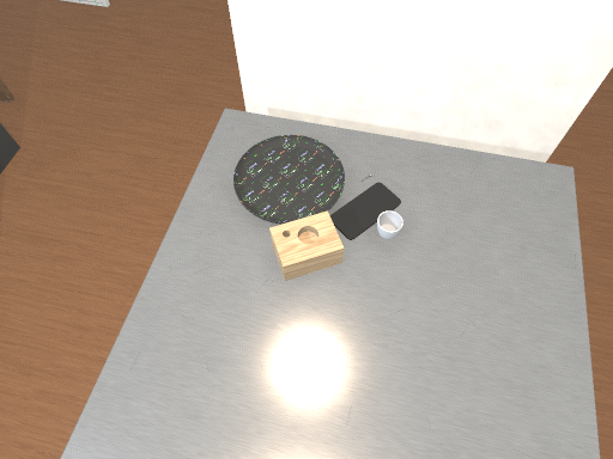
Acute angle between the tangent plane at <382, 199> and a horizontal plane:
0 degrees
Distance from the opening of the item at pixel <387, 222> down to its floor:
1.5 inches
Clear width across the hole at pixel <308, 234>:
1.6 inches
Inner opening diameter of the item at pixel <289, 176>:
9.6 inches
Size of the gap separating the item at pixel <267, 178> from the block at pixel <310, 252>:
0.6 inches
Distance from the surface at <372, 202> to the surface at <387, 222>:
2.2 inches
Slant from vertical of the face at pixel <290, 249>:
90 degrees
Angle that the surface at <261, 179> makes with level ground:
0 degrees
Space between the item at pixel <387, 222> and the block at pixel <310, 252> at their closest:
3.6 inches
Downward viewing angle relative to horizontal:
59 degrees
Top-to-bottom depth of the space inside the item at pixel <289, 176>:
0.7 inches
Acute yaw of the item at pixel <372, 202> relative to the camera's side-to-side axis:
39 degrees
